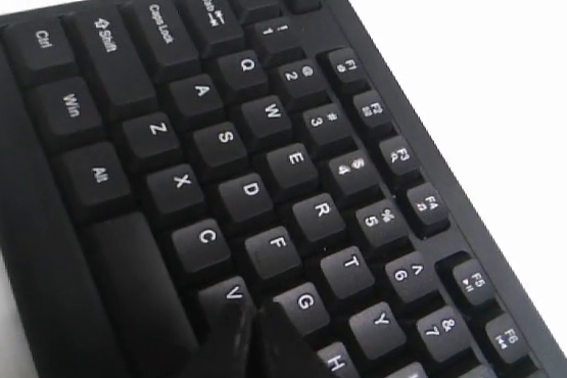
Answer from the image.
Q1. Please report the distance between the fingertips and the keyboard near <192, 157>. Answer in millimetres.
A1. 67 mm

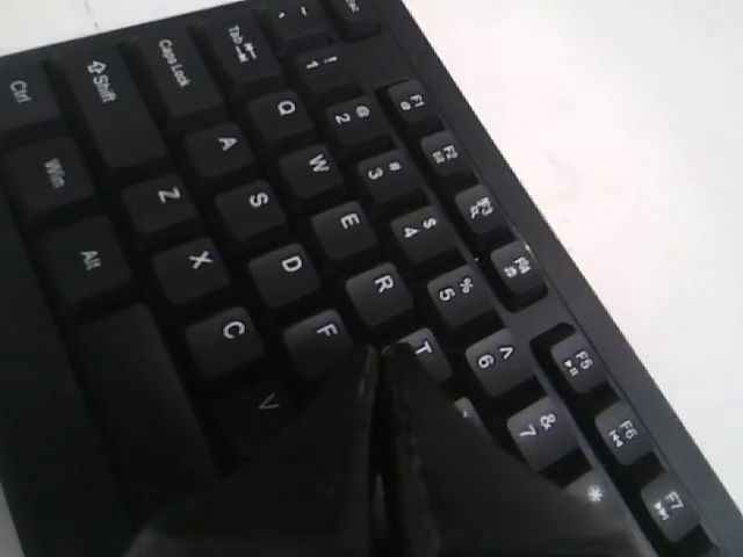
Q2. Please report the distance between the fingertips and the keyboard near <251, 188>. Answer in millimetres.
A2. 64 mm

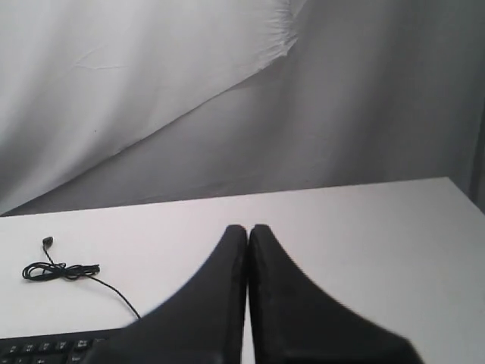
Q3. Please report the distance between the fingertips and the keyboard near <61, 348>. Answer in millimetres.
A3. 388 mm

